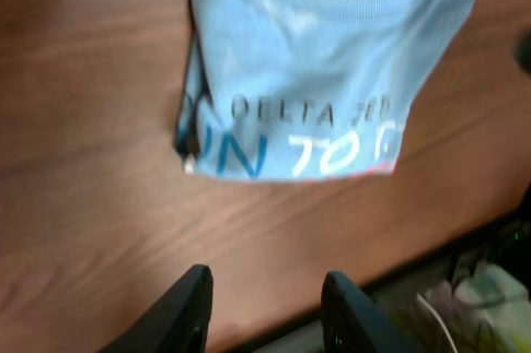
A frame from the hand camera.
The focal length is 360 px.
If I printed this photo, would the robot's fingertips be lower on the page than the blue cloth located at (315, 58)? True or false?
True.
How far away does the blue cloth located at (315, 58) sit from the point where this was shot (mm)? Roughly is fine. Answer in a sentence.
The blue cloth located at (315, 58) appears at a camera distance of 237 mm.
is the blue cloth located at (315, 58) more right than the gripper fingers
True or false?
true
